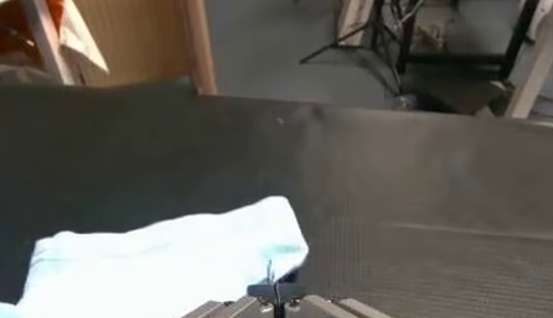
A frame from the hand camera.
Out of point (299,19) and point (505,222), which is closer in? point (505,222)
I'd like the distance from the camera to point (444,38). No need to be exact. ~244 centimetres
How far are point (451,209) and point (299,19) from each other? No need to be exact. ~269 centimetres
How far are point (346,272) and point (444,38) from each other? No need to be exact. ~250 centimetres
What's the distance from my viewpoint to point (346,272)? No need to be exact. ~24 centimetres
